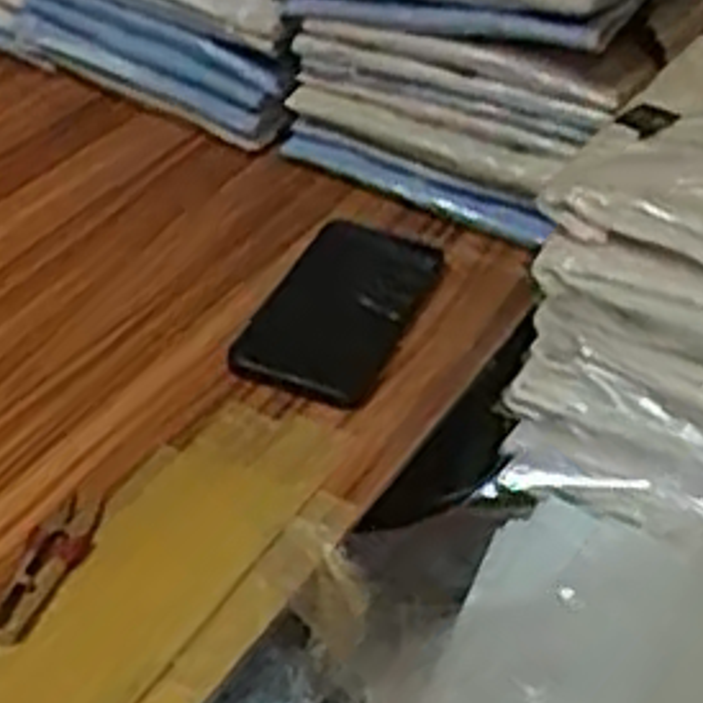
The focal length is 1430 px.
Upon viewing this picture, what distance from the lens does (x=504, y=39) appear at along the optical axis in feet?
2.96

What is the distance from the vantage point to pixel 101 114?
1076mm

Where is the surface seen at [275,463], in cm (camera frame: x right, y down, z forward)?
(-4.0, 5.8, 74.5)

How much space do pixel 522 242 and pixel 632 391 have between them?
0.27 metres

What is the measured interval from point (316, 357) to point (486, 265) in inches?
5.57

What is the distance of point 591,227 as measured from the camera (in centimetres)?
65.7

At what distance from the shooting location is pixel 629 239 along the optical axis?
659 mm

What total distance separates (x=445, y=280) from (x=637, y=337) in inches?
10.98

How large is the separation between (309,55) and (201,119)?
0.10 metres

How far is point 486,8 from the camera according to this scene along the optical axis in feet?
3.02

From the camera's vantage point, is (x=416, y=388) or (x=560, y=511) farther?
(x=416, y=388)

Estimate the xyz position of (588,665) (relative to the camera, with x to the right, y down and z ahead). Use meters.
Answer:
(0.097, 0.130, 0.594)

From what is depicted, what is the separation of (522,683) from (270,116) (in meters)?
0.53

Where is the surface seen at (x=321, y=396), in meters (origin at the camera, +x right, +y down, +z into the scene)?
(-0.017, 0.025, 0.794)

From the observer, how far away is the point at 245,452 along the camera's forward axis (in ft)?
2.50

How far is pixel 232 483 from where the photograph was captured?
73.5cm

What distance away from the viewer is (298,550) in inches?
27.65

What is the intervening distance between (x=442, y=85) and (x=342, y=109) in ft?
0.27

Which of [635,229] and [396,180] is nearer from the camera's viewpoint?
[635,229]

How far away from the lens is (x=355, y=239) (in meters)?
0.98

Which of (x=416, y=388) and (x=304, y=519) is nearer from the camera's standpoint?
(x=304, y=519)
